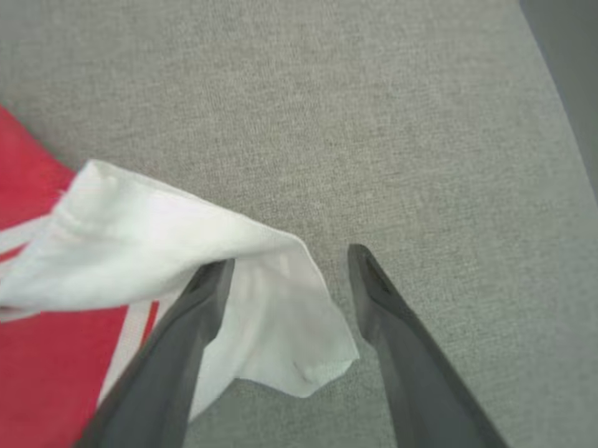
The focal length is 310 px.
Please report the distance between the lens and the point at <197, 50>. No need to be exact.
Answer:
roughly 159 millimeters
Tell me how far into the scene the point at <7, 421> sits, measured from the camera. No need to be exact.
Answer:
roughly 121 millimeters
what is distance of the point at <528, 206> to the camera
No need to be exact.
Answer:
roughly 170 millimeters
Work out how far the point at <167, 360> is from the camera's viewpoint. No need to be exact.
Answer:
roughly 66 millimeters
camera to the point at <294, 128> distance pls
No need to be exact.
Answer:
roughly 156 millimeters
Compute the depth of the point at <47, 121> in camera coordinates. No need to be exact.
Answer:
roughly 141 millimeters
